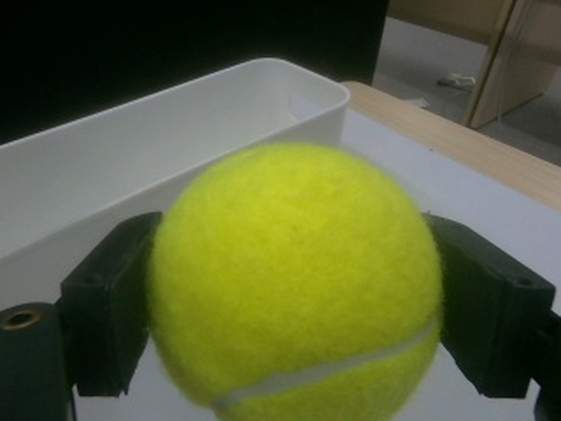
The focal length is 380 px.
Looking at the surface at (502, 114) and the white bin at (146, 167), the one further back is the surface at (502, 114).
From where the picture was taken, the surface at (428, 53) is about 2.34 m away.
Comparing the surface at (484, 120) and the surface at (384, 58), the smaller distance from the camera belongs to the surface at (484, 120).
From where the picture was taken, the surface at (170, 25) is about 0.98 m away.
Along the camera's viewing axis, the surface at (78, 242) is 0.17 m out.
